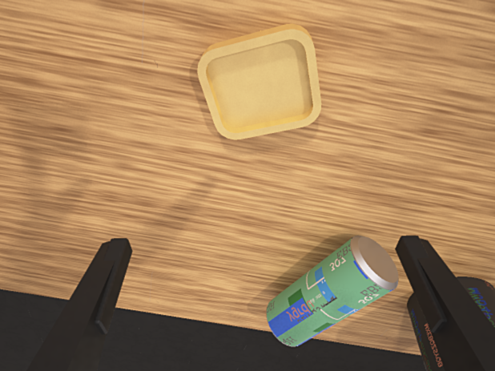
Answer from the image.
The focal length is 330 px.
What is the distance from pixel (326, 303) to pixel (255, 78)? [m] 0.200 m
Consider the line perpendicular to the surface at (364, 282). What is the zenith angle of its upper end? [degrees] 27°
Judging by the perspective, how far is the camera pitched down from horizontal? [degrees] 52°
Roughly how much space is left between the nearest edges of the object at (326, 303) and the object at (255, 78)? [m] 0.117 m
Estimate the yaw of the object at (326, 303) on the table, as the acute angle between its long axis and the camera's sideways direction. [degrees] 57°
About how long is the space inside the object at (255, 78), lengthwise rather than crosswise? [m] 0.062 m
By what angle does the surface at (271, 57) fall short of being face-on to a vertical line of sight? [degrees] 0°
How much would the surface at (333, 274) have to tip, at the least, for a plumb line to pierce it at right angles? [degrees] 69°
